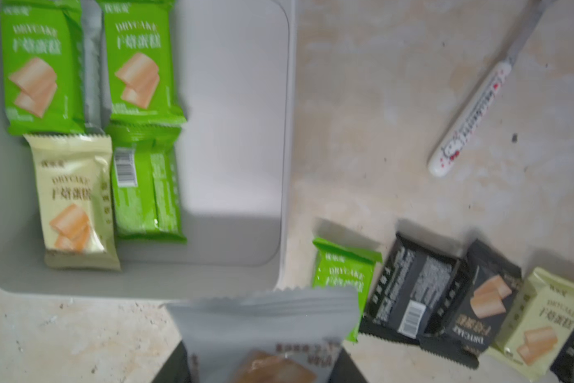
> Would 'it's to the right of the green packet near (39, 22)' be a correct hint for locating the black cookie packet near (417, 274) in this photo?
yes
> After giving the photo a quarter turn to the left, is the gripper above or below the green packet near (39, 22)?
above
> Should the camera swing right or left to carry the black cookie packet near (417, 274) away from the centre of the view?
left
